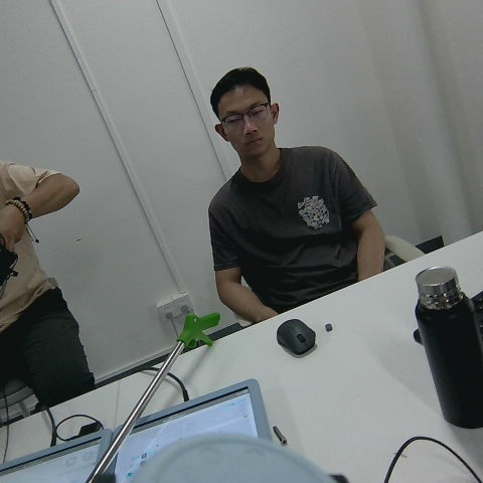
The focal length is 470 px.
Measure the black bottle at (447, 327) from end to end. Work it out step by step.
Physical span ~ 23.0 cm
Endpoints: (432, 268), (474, 427)
Apparent span = sqrt((474 - 432)**2 + (427 - 268)**2) = 164 px
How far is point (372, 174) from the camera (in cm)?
229.6
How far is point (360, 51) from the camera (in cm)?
213.7
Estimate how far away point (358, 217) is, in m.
1.400
